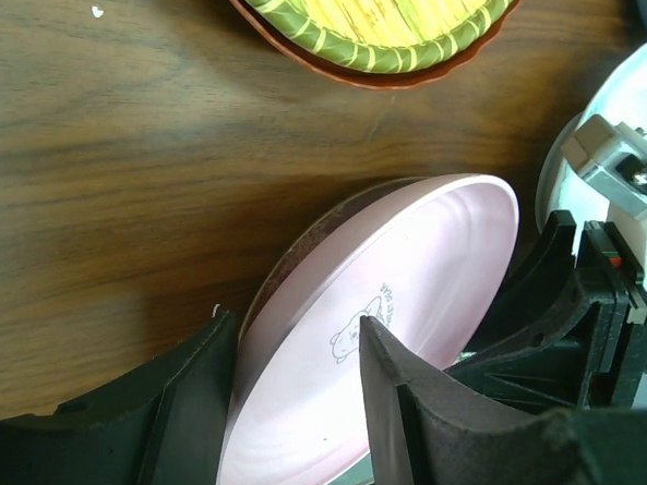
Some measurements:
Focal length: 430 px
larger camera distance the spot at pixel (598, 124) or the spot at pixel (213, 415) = spot at pixel (598, 124)
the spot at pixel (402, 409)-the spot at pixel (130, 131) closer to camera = spot at pixel (402, 409)
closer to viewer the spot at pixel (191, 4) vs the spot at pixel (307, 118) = spot at pixel (191, 4)
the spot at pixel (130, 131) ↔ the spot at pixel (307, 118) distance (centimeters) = 8
